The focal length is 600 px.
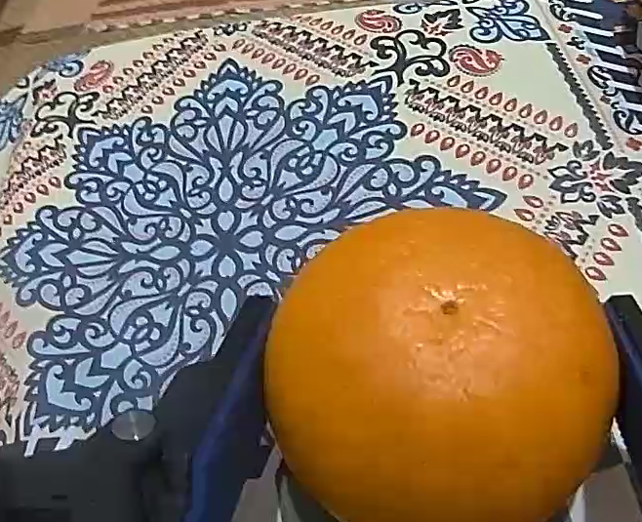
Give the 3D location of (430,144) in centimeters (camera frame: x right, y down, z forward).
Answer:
(3.2, -3.3, 16.9)

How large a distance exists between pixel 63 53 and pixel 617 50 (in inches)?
19.64

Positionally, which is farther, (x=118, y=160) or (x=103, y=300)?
(x=118, y=160)

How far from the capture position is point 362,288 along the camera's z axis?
9.4cm

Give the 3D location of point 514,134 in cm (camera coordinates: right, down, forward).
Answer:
(5.7, -3.7, 16.7)

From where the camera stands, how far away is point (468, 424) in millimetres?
82

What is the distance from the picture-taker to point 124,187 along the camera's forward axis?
178 mm

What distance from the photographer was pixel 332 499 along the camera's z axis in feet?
0.304

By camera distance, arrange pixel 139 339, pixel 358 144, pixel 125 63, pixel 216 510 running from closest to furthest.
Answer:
pixel 216 510 → pixel 139 339 → pixel 358 144 → pixel 125 63

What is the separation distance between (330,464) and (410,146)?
0.106 meters

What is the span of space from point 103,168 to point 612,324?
154mm

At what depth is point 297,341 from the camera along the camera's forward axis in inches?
3.81

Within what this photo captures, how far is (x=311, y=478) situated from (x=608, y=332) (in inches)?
2.18

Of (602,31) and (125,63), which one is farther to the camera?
(125,63)

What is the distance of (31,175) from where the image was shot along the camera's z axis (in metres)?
0.181

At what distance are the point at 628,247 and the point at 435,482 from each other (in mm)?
93

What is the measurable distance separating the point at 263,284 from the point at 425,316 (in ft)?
0.238

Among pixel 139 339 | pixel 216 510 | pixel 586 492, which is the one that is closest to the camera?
pixel 216 510

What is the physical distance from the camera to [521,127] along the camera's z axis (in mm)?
167

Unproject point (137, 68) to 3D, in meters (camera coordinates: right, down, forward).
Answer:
(-0.071, -0.068, 0.208)

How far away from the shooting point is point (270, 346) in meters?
0.103

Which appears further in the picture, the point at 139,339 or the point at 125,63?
the point at 125,63

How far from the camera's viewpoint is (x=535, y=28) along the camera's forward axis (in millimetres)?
188
